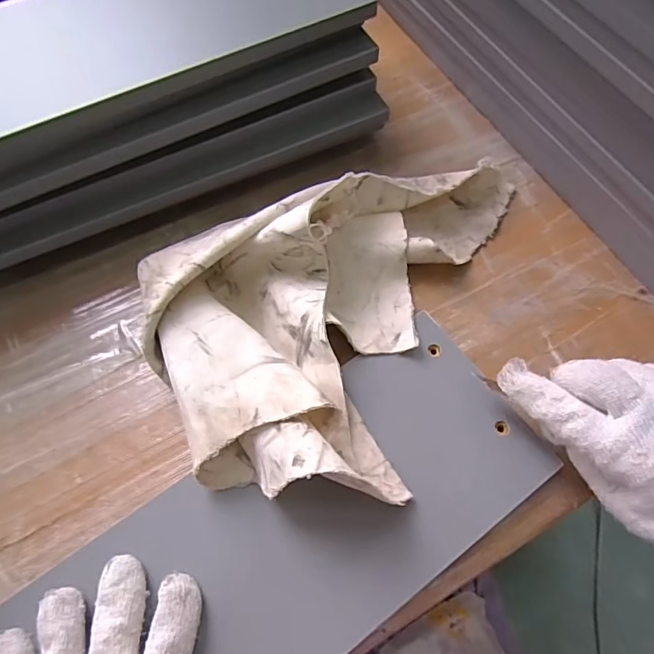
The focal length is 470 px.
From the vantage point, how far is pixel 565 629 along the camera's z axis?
92.4cm

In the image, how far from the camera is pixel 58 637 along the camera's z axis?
0.23m

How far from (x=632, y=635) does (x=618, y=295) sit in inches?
41.20

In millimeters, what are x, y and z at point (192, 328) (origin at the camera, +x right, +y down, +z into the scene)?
(-84, 1, 291)

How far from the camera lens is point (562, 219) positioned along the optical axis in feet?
1.22

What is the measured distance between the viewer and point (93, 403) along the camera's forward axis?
1.029 feet

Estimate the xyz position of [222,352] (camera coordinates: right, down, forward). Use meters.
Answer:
(-0.063, 0.015, 0.283)

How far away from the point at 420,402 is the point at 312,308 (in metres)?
0.09

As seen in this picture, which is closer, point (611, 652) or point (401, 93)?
point (401, 93)

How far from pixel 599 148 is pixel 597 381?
183 millimetres

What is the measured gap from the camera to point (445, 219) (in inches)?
14.51

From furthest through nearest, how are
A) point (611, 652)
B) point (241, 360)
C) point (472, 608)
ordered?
point (611, 652) → point (472, 608) → point (241, 360)

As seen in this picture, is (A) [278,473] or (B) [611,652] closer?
(A) [278,473]

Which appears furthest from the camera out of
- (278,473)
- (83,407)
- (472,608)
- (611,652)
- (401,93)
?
(611,652)

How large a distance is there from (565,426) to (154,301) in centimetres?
24.5

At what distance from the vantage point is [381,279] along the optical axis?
0.34m

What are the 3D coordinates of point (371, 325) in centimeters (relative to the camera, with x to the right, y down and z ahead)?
(3.0, -0.1, 32.2)

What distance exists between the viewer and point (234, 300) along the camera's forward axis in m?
0.34

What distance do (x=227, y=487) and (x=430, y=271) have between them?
20.4 cm

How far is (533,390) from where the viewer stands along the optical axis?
25.8cm

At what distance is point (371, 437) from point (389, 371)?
0.04 metres

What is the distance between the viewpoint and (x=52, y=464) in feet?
0.96
